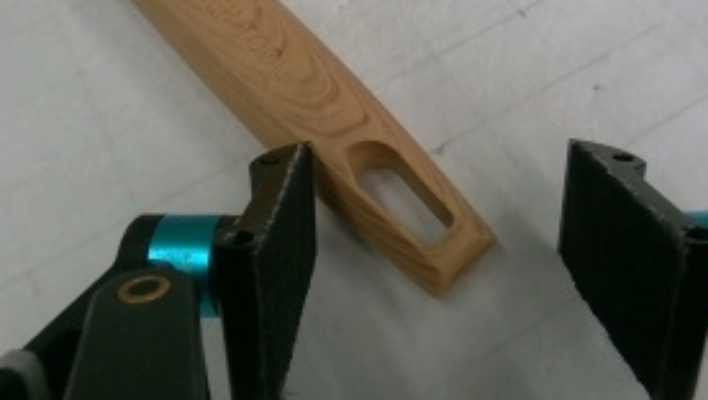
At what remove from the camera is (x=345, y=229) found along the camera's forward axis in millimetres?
111

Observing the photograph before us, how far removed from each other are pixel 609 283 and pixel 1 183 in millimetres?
120

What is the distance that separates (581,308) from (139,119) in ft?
0.324

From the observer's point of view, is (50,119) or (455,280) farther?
(50,119)

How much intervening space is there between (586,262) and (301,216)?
0.044 meters

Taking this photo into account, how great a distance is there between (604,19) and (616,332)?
7.8 cm

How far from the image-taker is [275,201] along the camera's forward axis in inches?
2.94

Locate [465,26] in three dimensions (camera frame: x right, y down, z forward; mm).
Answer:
(26, -40, 125)

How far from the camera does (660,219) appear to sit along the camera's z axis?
67 millimetres

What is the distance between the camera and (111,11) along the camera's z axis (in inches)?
5.30

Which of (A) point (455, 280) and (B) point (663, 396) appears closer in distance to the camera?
(B) point (663, 396)

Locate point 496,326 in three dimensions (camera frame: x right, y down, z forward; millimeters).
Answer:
(26, 23, 103)

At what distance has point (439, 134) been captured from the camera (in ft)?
0.382

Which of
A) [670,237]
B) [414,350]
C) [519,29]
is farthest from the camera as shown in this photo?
[519,29]

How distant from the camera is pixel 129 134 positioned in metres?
0.123

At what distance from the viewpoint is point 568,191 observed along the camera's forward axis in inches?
3.49

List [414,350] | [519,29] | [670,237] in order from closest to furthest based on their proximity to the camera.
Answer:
[670,237] → [414,350] → [519,29]

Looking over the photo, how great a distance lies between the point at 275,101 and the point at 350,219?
0.087ft

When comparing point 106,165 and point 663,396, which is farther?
point 106,165

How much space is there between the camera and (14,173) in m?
0.122

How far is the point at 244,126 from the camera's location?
0.120 m

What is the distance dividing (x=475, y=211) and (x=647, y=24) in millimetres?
61

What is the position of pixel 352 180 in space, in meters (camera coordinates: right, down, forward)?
(0.000, -0.003, 0.098)
